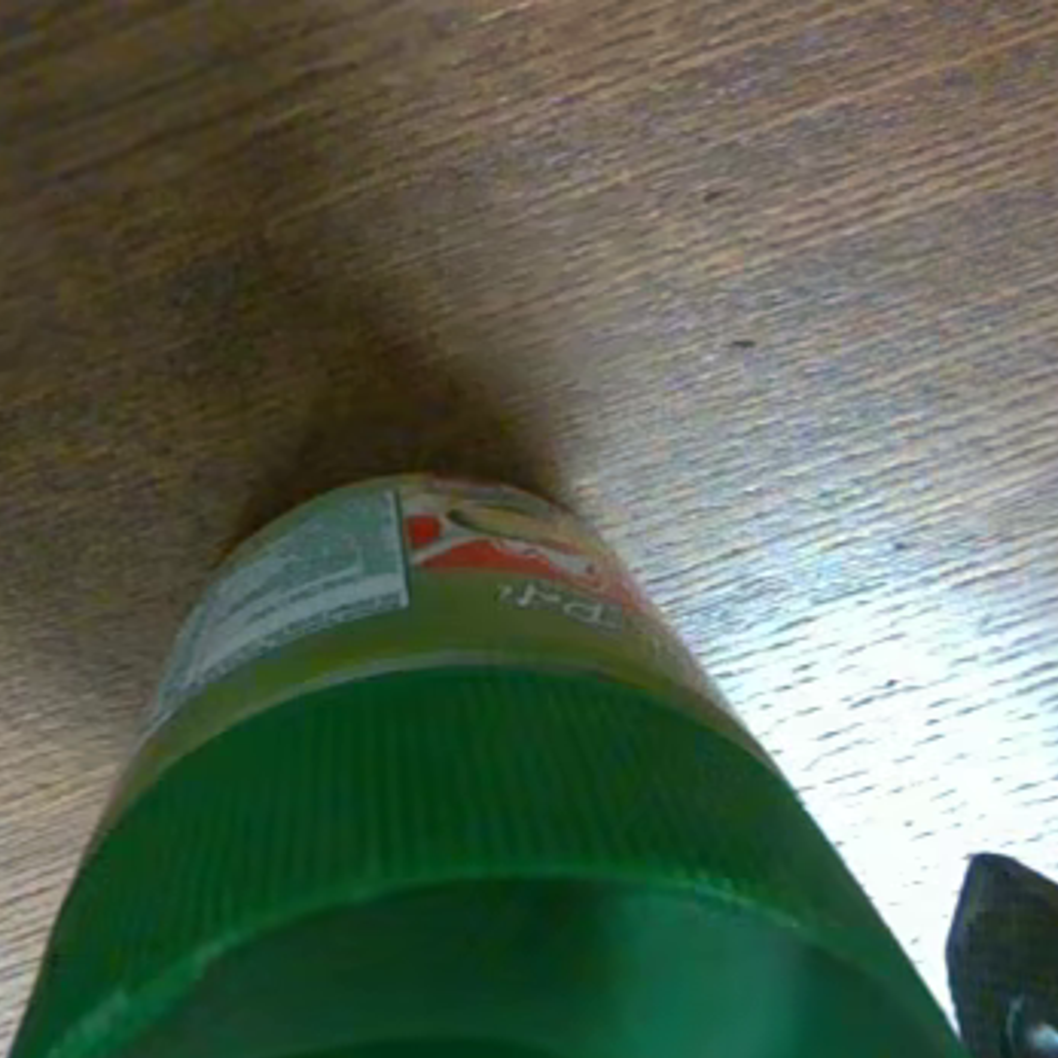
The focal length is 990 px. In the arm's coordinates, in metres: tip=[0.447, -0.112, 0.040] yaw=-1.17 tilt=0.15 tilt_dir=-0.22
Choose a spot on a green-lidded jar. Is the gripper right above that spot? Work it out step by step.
Green-lidded jar: at (461, 873)
Where the gripper would land: (412, 695)
Gap right in the picture ≈ -0.002 m
Gap up in the picture ≈ 0.028 m (measured parallel to the ground, though from here the point appears below the landing spot)
Picture right, in the arm's axes = (cos(yaw), sin(yaw)) = (cos(-1.17), sin(-1.17)) = (0.390, -0.921)
Picture up, in the arm's axes = (-sin(yaw), cos(yaw)) = (0.921, 0.390)
Move = gap right * picture right + gap up * picture up = -0.002 * (0.390, -0.921) + 0.028 * (0.921, 0.390) = (0.025, 0.013) m
Goal = tip + move = (0.447, -0.112) + (0.025, 0.013) = (0.472, -0.099) m
Length of the move = sqrt(0.025^2 + 0.013^2) = 0.028 m
Lined up (within 0.02 m)? 0.028 >= 0.02, so no
